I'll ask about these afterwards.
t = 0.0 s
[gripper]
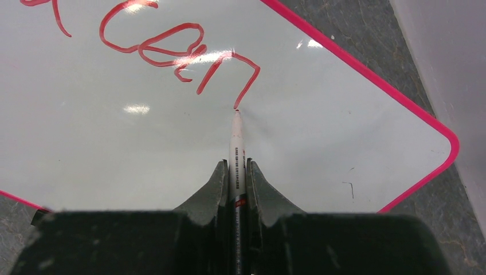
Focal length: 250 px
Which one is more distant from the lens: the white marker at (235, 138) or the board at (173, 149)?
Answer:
The board.
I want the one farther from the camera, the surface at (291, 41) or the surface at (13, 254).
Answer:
The surface at (13, 254).
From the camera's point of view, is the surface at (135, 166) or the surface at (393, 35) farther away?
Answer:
The surface at (393, 35).
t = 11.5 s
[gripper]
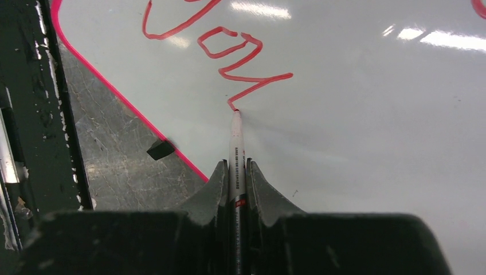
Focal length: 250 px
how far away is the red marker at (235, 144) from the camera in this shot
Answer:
~15.0 centimeters.
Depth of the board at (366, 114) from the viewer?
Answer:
~15.8 centimeters.
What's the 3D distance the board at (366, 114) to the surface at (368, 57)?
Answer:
~3.7 centimeters.
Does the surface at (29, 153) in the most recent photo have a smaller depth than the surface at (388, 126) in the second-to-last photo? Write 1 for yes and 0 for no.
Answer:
0
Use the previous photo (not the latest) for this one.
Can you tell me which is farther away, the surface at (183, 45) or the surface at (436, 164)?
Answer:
The surface at (436, 164).
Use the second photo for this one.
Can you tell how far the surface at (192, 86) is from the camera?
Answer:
~18.7 centimeters.
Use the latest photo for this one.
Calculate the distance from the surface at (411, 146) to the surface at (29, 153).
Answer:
~31.8 centimeters.
